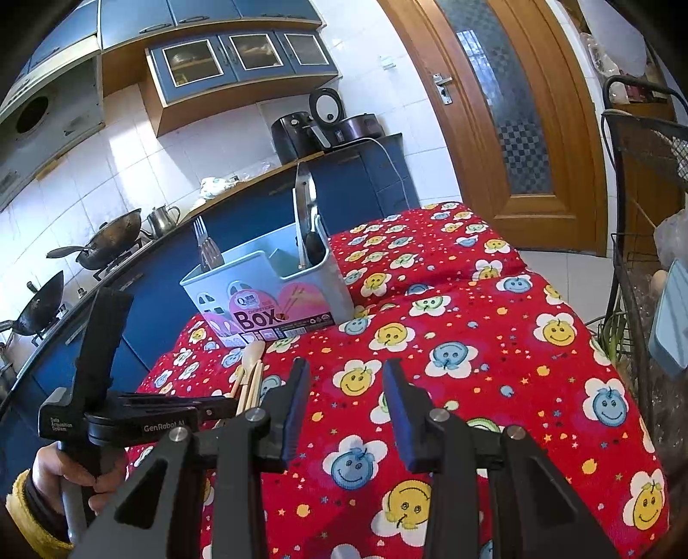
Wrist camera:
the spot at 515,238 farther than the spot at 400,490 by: 108.3 cm.
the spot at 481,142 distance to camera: 102.3 cm.
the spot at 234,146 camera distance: 117.8 cm.
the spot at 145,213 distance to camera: 92.9 cm.
